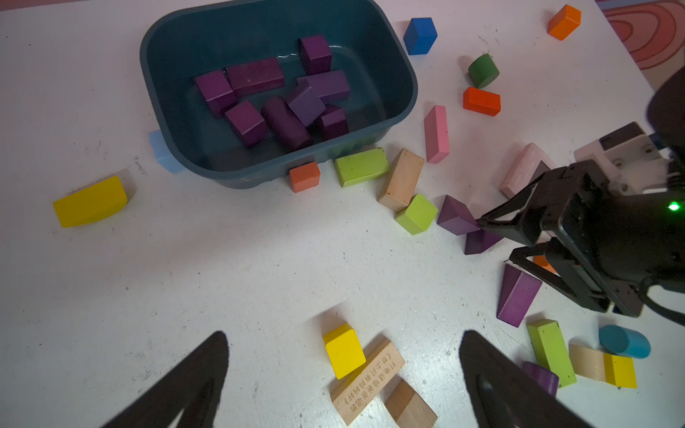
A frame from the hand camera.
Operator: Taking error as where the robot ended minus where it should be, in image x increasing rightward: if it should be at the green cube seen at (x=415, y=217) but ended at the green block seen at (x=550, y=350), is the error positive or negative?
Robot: Positive.
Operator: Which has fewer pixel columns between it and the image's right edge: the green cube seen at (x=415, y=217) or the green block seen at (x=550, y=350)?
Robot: The green block.
